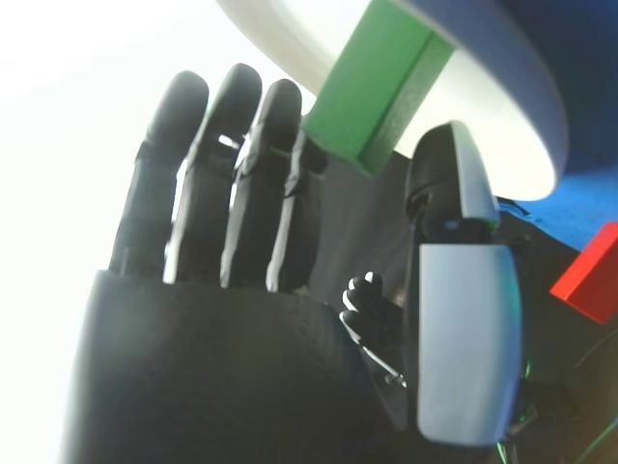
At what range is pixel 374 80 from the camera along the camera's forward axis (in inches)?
4.64

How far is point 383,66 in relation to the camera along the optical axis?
117 mm

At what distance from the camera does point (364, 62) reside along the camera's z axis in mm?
118

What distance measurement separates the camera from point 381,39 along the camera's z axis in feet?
0.384

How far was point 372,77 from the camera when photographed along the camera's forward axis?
0.387ft

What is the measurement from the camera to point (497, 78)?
0.106 metres

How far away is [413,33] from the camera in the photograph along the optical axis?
11.4cm

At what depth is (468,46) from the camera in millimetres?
100

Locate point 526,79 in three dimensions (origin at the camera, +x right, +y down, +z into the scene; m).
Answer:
(0.075, -0.064, 0.114)

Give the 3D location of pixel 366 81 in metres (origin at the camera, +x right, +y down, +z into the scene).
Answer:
(0.018, -0.064, 0.118)

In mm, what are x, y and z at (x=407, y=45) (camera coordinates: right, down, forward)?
(32, -76, 115)

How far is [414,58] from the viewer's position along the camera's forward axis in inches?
4.53
